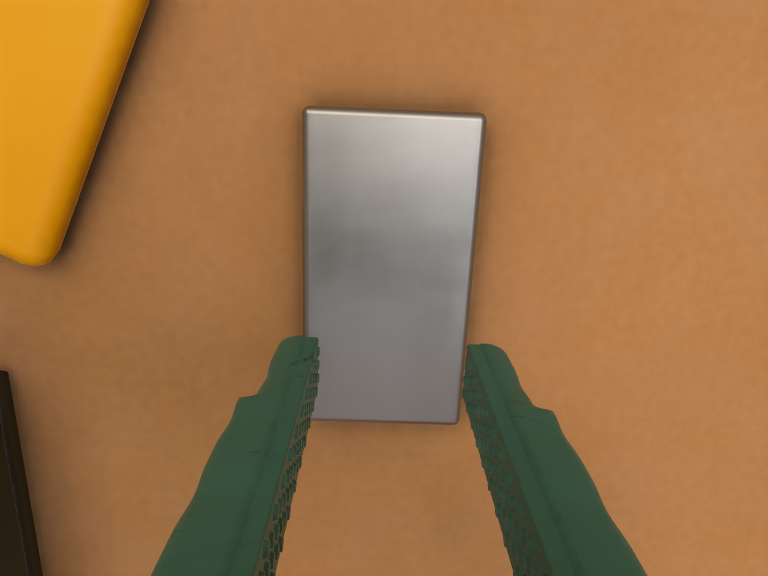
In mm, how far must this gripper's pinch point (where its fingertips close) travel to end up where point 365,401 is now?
77

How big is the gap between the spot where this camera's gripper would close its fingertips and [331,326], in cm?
6.6

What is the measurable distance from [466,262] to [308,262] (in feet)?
0.203

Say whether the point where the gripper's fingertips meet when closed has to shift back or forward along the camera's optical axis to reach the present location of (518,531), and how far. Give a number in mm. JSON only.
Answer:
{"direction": "back", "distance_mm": 66}

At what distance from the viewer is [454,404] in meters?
0.239

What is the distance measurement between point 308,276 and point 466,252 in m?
0.063

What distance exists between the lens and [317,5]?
20.5 centimetres

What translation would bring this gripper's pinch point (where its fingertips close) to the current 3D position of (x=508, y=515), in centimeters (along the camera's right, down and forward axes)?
(2.1, 2.0, -6.0)

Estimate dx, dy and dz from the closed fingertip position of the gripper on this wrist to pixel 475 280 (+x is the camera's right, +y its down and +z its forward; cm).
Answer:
(3.6, -2.6, 7.1)

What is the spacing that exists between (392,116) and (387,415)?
12.2cm

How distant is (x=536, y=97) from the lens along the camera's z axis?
0.215 metres

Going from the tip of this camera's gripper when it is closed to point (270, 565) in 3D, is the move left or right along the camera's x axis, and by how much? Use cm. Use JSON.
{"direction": "left", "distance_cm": 2.0}

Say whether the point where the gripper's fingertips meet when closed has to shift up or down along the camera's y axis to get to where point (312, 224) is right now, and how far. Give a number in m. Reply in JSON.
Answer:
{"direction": "up", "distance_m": 0.047}

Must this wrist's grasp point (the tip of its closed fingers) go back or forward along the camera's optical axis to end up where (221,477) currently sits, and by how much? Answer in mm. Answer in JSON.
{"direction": "back", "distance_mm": 68}

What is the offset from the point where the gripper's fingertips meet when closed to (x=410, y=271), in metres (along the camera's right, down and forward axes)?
(0.008, -0.030, 0.055)

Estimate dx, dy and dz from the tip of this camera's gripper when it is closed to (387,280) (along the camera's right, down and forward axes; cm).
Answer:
(-0.1, -2.6, 5.6)

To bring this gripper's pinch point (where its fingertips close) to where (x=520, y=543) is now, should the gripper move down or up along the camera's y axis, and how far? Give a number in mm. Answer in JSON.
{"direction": "down", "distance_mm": 22}

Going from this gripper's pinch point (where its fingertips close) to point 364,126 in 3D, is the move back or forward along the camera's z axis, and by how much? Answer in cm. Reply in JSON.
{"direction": "forward", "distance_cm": 3.8}

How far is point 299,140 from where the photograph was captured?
0.220m

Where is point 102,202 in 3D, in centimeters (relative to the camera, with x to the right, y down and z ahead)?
(-11.3, -3.4, 22.6)
